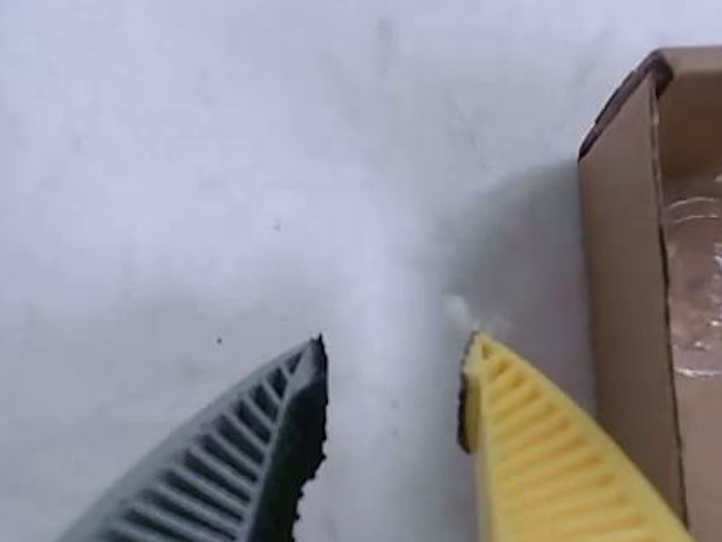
Prompt: Which one is less deep in the scene, the spot at pixel [593, 233] or the spot at pixel [564, 522]? Reply in plain English.
Response: Comparing the spot at pixel [593, 233] with the spot at pixel [564, 522], the nearer to the camera is the spot at pixel [564, 522].

Prompt: Work out how far the spot at pixel [92, 245] is from the camera's viewpoint. Reply in plain English.
Response: The range from the camera to the spot at pixel [92, 245] is 15.5 centimetres.

Prompt: Give me the range from the camera to the spot at pixel [221, 131]. Reply in plain English.
Response: In camera coordinates, the spot at pixel [221, 131] has a depth of 15.8 centimetres.

Prompt: Straight-line distance, the spot at pixel [221, 131] to the spot at pixel [379, 14]? Reply in plain English.
Response: Straight-line distance, the spot at pixel [221, 131] to the spot at pixel [379, 14]: 4.2 centimetres.

Prompt: Of the two, the spot at pixel [250, 84] and the spot at pixel [658, 79], which is closest to the camera? Reply in plain English.
Response: Of the spot at pixel [250, 84] and the spot at pixel [658, 79], the camera is closer to the spot at pixel [658, 79].

